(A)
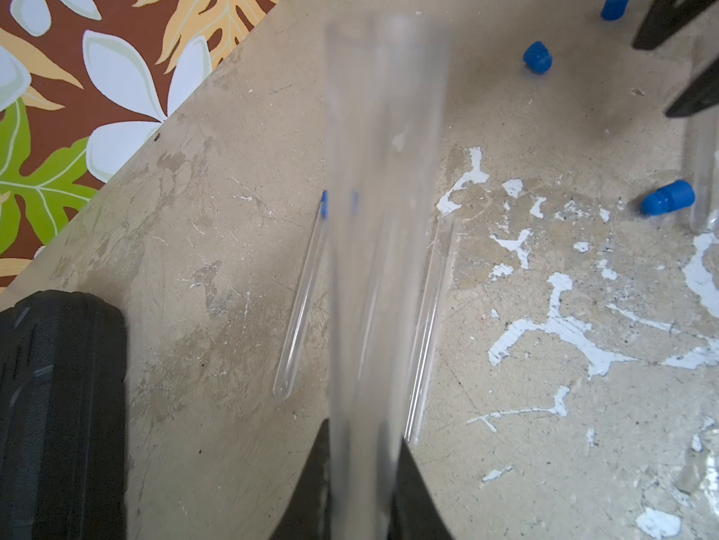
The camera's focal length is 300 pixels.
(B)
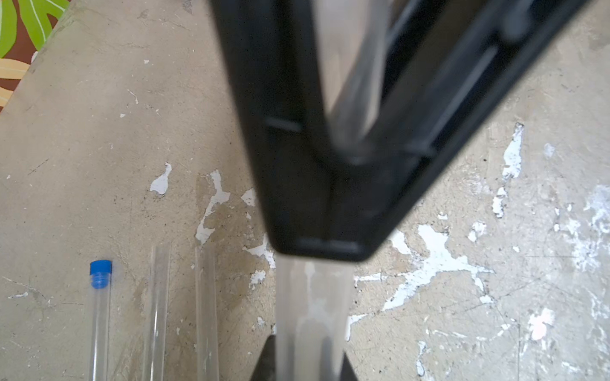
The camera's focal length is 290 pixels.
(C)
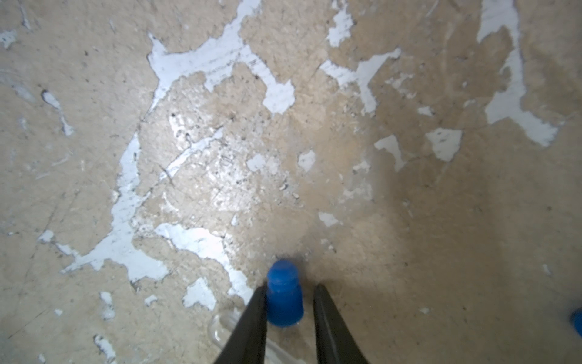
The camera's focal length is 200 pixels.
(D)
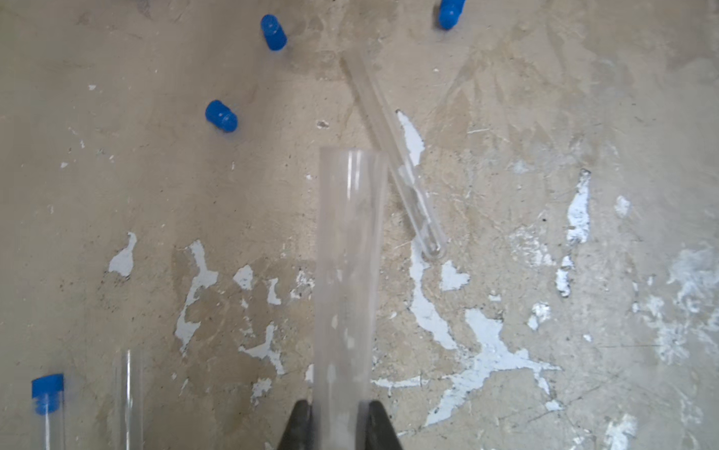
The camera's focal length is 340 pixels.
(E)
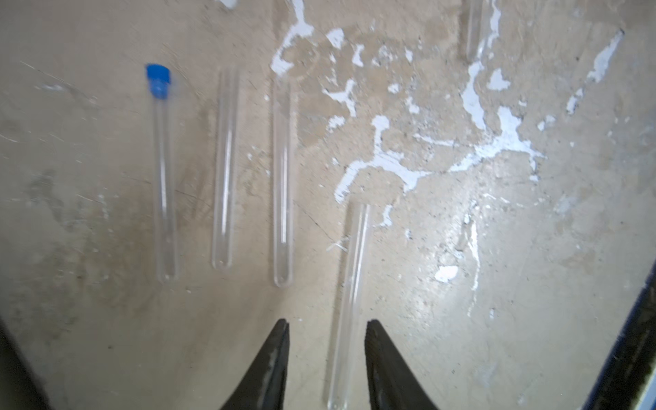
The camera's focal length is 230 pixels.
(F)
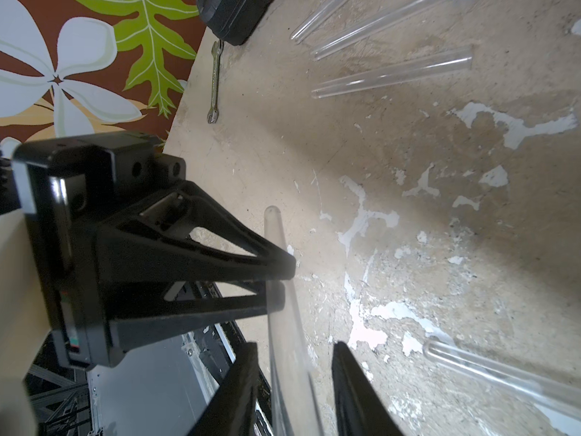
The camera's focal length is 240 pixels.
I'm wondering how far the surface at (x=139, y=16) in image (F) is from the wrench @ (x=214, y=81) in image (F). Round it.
It's about 21 centimeters.
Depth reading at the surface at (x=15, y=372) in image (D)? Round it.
The surface at (x=15, y=372) in image (D) sits about 23 centimeters away.
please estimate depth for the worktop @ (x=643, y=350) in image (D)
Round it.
17 centimeters.
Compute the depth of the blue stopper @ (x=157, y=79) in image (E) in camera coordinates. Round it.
Estimated at 18 centimeters.
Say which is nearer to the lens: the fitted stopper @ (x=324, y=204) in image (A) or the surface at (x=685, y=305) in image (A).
The nearer one is the surface at (x=685, y=305) in image (A).
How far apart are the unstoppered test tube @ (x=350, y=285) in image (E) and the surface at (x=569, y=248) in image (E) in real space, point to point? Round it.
I'd say 16 centimeters.
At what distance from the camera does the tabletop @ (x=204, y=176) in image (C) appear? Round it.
9 centimeters from the camera.
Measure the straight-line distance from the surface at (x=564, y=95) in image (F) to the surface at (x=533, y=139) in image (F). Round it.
Around 3 centimeters.
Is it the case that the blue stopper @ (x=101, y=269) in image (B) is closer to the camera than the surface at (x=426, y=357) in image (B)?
No
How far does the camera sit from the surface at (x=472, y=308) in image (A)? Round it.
Roughly 21 centimeters from the viewpoint.
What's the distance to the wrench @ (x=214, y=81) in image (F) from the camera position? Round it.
It's about 44 centimeters away.
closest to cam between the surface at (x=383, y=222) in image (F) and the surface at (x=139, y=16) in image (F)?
The surface at (x=383, y=222) in image (F) is closest.
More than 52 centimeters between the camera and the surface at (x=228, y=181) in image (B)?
No
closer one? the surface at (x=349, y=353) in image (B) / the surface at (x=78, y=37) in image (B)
The surface at (x=349, y=353) in image (B) is closest.
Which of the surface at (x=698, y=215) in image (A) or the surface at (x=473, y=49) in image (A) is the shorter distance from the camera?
Should be the surface at (x=698, y=215) in image (A).
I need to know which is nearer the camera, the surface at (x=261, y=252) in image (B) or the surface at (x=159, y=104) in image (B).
The surface at (x=261, y=252) in image (B).
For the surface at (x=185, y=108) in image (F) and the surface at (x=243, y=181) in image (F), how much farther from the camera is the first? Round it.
Around 16 centimeters, I think.
